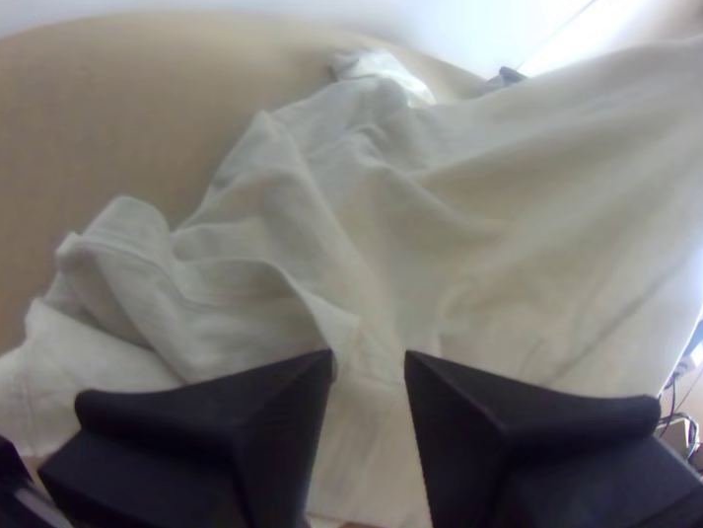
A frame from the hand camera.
From where the picture was taken, pixel (353, 36) is about 41.8 centimetres away.
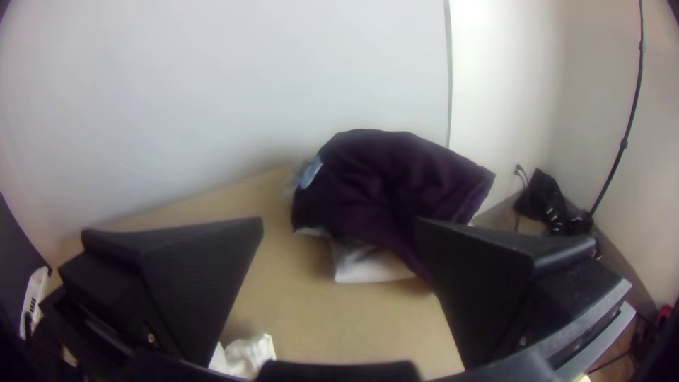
From where the picture was taken, pixel (498, 173) is about 105.8 centimetres away.
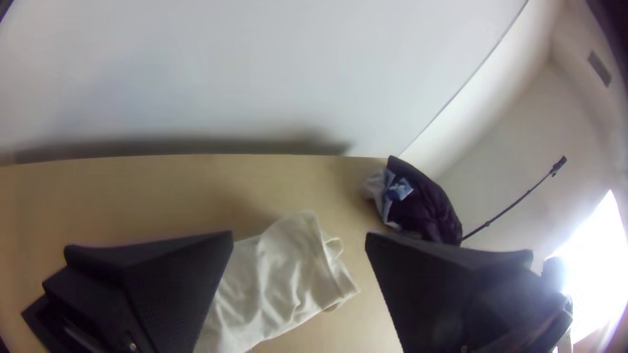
From where the picture was taken, pixel (409, 22) is about 42.6 centimetres away.
